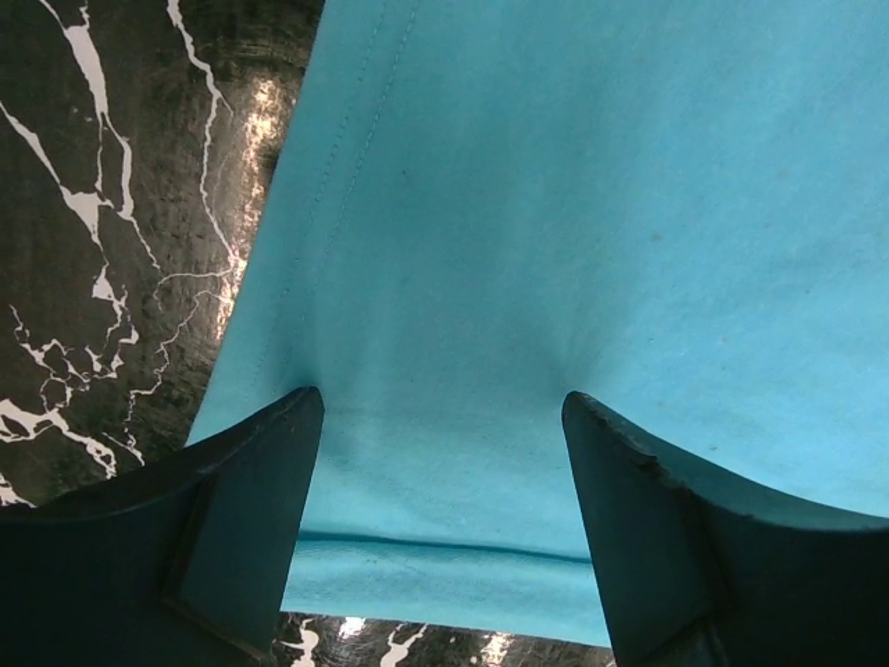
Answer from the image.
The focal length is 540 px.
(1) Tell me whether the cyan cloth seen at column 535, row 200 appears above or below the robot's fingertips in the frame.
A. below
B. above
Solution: B
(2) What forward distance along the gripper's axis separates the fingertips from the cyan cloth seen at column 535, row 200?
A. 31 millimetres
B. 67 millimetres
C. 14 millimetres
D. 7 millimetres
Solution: A
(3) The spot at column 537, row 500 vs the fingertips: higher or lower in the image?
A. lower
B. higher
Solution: A
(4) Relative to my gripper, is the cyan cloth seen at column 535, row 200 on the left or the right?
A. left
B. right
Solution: B
